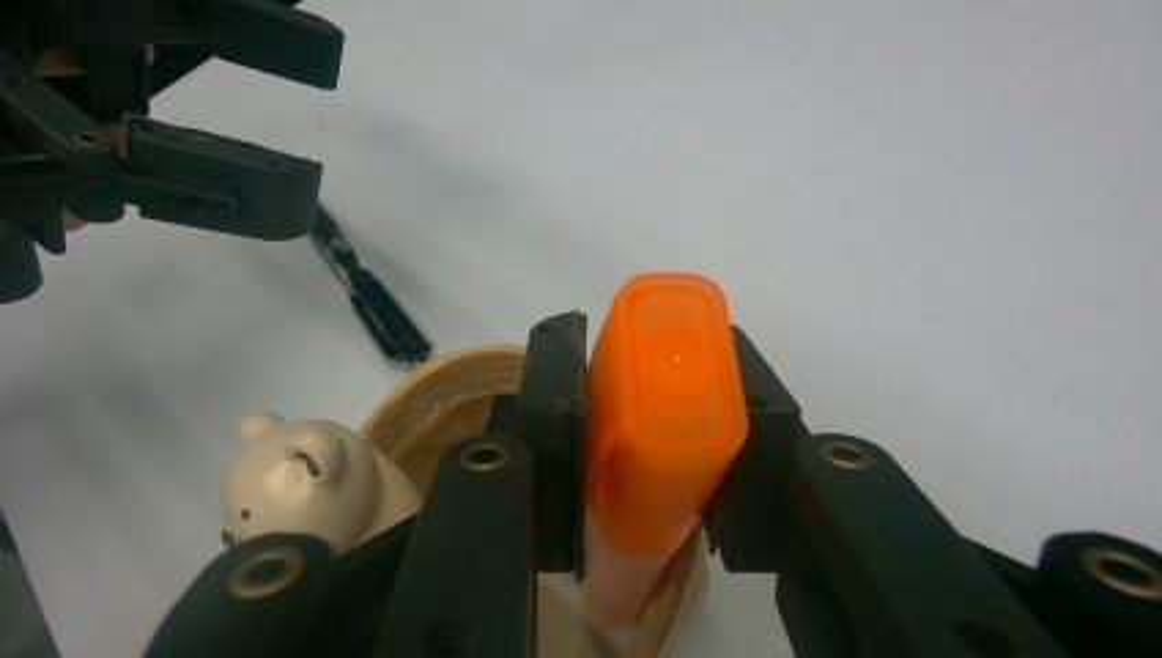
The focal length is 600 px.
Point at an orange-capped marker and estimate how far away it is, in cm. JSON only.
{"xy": [667, 398], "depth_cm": 7.3}
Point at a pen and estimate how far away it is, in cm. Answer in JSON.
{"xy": [363, 294], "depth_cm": 24.6}
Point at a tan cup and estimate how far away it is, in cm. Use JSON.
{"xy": [439, 379], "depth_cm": 12.7}
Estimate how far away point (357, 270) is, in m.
0.255
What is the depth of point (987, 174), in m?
0.226
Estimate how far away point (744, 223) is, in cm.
23.6
